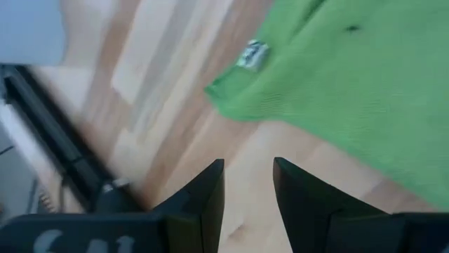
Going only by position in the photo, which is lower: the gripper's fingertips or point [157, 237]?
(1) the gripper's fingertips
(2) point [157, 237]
(2)
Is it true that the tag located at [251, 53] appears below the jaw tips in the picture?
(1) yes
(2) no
(2)
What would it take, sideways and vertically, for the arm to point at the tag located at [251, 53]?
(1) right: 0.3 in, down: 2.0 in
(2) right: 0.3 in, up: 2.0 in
(2)
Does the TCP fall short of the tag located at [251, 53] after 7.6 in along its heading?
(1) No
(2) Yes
(1)
